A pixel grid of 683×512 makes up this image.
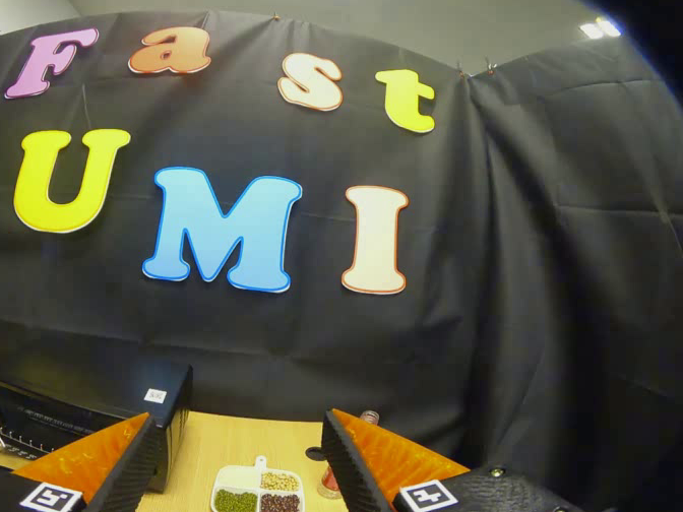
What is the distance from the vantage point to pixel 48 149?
510 mm

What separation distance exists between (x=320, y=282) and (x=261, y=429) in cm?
39.7

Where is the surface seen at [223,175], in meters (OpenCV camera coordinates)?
(-0.253, -0.210, 0.673)

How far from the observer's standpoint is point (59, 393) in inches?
11.18

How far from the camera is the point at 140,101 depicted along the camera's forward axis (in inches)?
23.68

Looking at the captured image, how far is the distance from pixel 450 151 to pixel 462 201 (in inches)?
6.71

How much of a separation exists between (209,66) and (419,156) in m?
0.614

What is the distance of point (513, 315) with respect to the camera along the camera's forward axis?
0.766 metres

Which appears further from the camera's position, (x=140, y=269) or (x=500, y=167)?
(x=500, y=167)

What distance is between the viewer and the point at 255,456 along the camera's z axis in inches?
19.62

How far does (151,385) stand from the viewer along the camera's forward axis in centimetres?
40.3

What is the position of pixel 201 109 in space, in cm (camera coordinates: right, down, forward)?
(-30.2, -41.1, 65.8)

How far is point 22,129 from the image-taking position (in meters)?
0.468

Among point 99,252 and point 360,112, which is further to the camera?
point 360,112

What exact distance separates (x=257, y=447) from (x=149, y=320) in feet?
1.288

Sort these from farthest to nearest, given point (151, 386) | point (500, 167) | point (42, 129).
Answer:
point (500, 167), point (42, 129), point (151, 386)

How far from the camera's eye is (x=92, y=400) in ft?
0.998

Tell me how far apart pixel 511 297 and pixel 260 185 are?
70.7 cm

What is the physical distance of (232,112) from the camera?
0.684 m

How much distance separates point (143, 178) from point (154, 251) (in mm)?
195

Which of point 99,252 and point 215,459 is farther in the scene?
point 99,252

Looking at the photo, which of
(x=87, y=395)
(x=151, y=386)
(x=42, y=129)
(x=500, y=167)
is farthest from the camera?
(x=500, y=167)

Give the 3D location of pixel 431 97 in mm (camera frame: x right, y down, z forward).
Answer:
(328, -561, 900)
